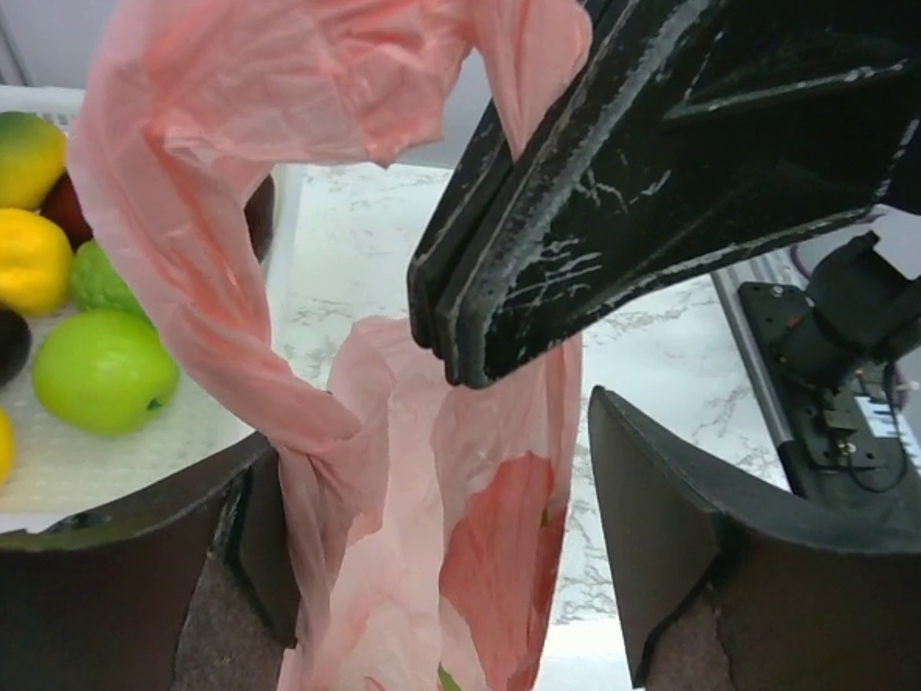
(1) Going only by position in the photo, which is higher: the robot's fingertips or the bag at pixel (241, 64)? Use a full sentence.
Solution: The bag at pixel (241, 64) is higher in the photo.
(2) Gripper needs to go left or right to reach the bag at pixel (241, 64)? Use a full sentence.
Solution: The bag at pixel (241, 64) is positioned to the gripper's left.
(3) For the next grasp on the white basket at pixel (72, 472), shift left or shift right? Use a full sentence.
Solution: The lateral correction needed for the white basket is to the left.
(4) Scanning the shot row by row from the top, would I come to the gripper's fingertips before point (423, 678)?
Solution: Yes.
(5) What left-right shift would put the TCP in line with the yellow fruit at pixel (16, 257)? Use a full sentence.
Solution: The side-to-side move that centers the gripper on the yellow fruit at pixel (16, 257) is 30.8 centimetres left.
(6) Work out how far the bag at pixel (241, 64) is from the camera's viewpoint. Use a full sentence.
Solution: The bag at pixel (241, 64) lies at roughly 7.3 centimetres from the camera.
